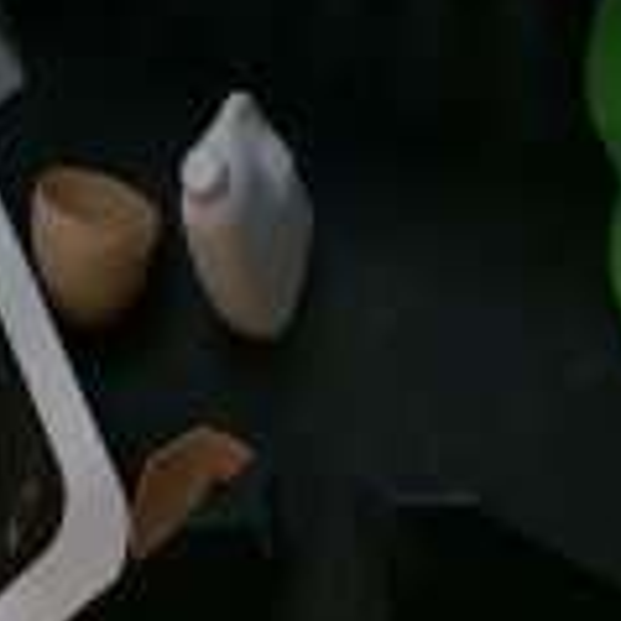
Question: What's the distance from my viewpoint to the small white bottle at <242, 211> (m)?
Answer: 0.23 meters.

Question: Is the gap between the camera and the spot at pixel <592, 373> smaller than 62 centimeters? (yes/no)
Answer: Yes.

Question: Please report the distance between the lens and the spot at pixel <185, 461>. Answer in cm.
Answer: 25 centimeters.

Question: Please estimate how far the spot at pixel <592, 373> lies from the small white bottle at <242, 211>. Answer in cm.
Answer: 12 centimeters.

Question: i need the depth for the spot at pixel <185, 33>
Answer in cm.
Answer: 32 centimeters.

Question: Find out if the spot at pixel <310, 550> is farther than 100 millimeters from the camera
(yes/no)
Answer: Yes.

